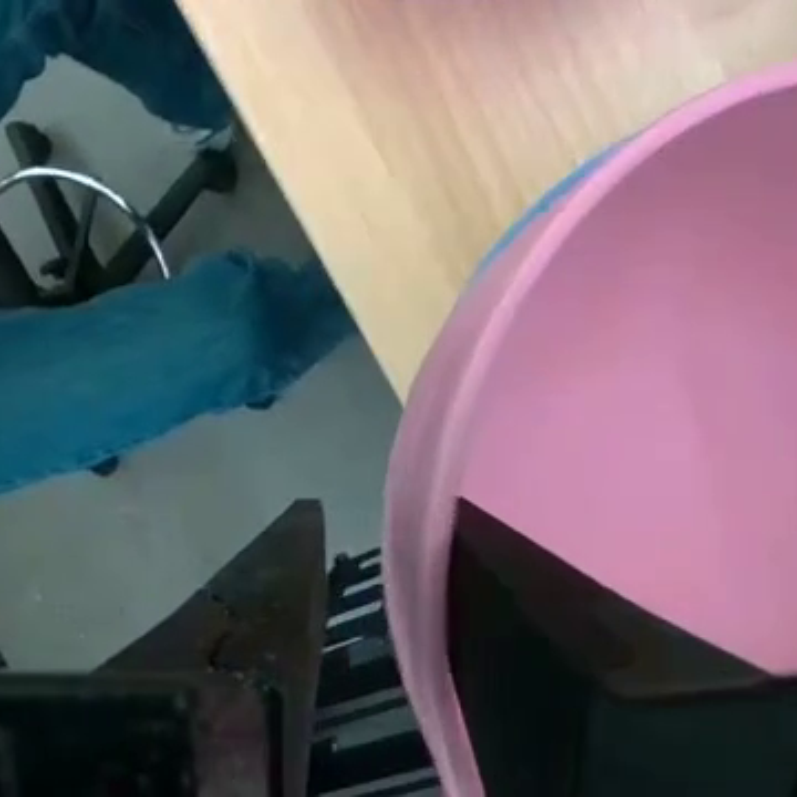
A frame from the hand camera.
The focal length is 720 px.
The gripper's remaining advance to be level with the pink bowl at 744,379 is 1.6 inches.
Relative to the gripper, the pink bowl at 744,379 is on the right.
